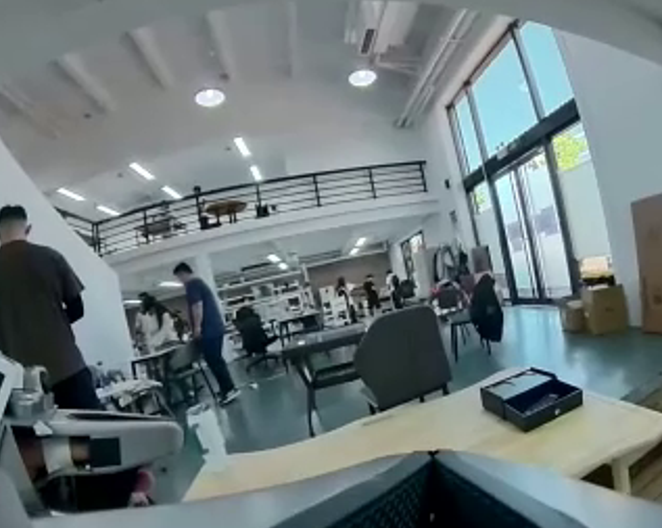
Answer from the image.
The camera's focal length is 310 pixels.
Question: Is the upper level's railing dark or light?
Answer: Dark

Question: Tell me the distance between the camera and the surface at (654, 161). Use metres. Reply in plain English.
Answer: Maybe 1.78 m.

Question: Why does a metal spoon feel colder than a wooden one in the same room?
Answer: Metal conducts heat away from your hand faster than wood does.

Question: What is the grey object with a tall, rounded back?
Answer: A chair

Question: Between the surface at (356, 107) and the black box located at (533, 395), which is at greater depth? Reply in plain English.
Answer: The surface at (356, 107) is deeper.

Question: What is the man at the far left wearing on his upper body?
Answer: A dark brown shirt

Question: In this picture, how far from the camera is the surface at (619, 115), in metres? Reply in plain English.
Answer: Maybe 2.07 m.

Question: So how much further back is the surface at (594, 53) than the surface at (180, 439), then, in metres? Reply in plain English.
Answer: It's 1.94 m farther away.

